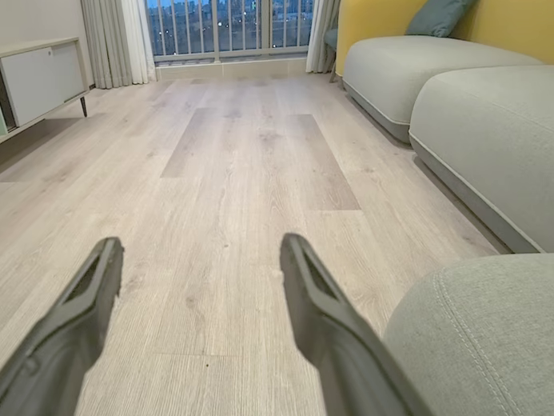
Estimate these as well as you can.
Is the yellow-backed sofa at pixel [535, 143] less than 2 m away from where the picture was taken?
yes
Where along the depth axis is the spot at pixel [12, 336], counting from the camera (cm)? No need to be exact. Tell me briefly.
Looking through the camera, the spot at pixel [12, 336] is about 83 cm away.
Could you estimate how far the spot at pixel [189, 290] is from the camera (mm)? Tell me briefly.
The z-distance from the camera to the spot at pixel [189, 290] is 996 mm.
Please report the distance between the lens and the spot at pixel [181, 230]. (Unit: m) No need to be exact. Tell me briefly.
The distance from the camera to the spot at pixel [181, 230] is 1.25 m.
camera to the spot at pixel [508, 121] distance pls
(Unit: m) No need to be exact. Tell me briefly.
In camera coordinates, the spot at pixel [508, 121] has a depth of 1.11 m.
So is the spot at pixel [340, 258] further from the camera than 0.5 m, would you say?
yes
